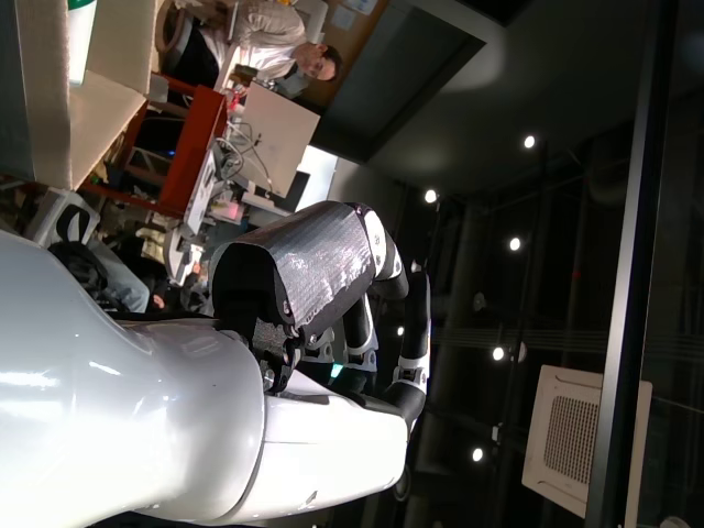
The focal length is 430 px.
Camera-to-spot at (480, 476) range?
11.4 ft
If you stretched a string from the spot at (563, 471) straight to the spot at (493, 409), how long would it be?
3.4 ft
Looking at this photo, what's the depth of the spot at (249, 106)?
6.1 ft
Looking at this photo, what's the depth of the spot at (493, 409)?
11.7 ft
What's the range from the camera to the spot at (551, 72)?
10.6 ft
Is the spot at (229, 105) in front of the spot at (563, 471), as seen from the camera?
yes
